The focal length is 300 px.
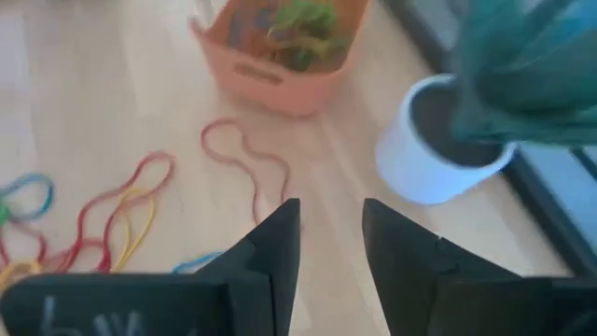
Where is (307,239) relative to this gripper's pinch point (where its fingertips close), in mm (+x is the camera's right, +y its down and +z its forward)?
(-1, 46, 163)

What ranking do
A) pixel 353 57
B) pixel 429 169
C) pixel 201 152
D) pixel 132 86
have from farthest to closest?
pixel 353 57 > pixel 132 86 > pixel 201 152 > pixel 429 169

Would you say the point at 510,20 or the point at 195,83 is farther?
the point at 195,83

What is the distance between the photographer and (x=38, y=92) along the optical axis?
0.304m

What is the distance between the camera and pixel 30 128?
11.29 inches

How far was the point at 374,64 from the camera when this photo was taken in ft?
1.210

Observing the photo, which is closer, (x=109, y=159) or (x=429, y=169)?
(x=429, y=169)

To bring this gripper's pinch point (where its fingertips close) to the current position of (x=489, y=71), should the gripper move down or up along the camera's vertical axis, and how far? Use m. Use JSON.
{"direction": "up", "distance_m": 0.081}

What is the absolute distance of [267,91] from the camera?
0.936ft

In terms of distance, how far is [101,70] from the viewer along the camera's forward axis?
1.060 ft

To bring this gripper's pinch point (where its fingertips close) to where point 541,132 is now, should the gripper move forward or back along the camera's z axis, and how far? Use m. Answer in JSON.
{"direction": "forward", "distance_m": 0.073}

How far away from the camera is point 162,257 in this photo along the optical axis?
25.2cm

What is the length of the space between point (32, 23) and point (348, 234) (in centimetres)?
41.5

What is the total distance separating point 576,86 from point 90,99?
15.42 inches

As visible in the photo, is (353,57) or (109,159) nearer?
(109,159)

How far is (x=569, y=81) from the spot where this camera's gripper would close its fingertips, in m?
0.164

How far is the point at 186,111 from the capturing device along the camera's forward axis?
12.34 inches

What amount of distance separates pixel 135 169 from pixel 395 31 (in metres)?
0.354

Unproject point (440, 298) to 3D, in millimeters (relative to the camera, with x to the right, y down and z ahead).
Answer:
(28, 26, 59)

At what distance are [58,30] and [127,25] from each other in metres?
0.072

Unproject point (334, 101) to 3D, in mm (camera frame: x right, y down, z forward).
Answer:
(42, -73, 339)

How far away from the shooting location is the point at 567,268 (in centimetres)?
28.4

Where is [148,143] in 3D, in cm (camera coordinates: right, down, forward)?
(-14.4, -2.3, 29.4)

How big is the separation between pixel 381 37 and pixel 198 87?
240mm

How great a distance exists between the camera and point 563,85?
0.549 feet

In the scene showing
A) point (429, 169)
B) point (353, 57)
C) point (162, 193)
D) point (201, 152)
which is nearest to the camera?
point (429, 169)

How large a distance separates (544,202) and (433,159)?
0.153 meters
